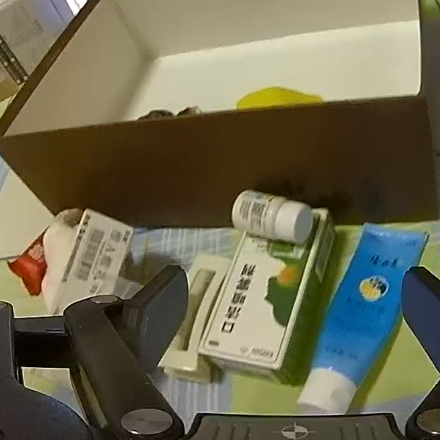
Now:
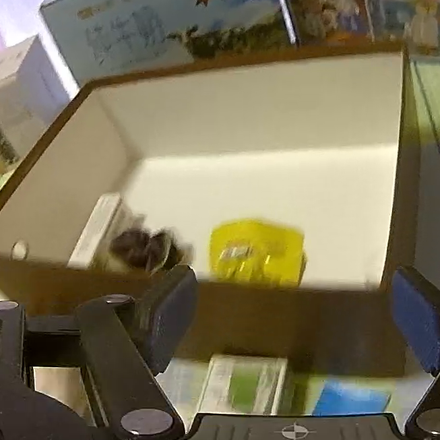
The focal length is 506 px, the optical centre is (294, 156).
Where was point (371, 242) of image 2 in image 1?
hidden
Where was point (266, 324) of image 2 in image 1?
[307, 158]
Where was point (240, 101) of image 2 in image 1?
out of view
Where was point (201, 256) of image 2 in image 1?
hidden
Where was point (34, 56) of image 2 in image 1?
out of view
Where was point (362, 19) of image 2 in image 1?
out of view
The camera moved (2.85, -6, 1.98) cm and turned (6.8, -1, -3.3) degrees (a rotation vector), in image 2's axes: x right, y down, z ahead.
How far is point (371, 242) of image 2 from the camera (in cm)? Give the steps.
Same point in image 1: hidden, so can't triangulate
Depth by eye: about 40.4 cm
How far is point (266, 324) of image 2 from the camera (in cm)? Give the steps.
Same point in image 1: (307, 158)
Lens distortion: too large to triangulate
Depth by eye: about 28.3 cm
